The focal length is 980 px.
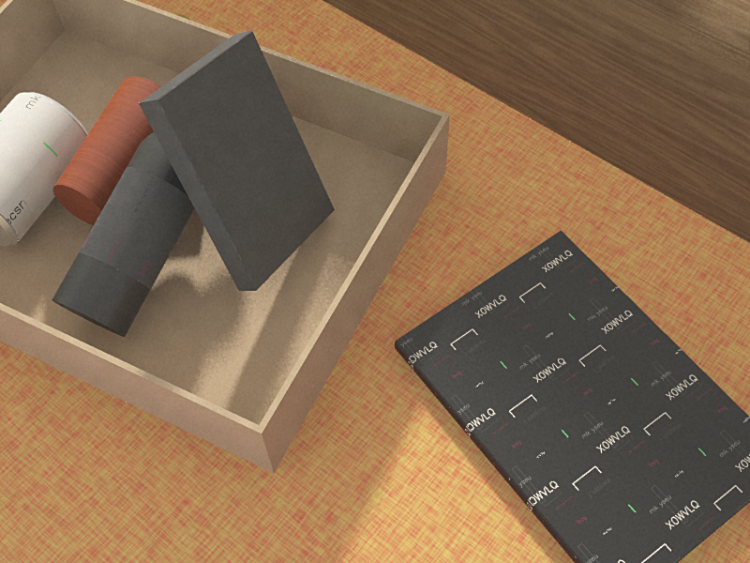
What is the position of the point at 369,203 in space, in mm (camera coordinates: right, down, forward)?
(-4, -66, 821)

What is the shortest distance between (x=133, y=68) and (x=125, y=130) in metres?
0.145

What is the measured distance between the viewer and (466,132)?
0.862 meters

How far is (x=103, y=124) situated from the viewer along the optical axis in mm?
788

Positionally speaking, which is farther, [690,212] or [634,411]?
[690,212]

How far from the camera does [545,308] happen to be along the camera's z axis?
756mm

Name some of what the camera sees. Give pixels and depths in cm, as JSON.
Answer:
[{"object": "box", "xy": [240, 159], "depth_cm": 72.2}]

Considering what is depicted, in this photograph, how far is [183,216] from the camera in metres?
0.747

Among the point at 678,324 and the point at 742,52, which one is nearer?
the point at 678,324

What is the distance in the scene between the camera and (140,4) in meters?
0.846

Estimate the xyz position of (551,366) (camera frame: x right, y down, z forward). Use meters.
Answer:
(0.132, 0.063, 0.731)

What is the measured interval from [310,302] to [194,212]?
0.438 feet

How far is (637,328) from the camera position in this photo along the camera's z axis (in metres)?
0.745

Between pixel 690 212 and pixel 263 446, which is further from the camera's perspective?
pixel 690 212

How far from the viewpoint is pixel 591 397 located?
2.353 ft

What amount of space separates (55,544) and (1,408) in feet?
0.388

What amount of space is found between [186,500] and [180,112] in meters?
0.273

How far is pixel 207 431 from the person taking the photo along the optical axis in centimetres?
69.6
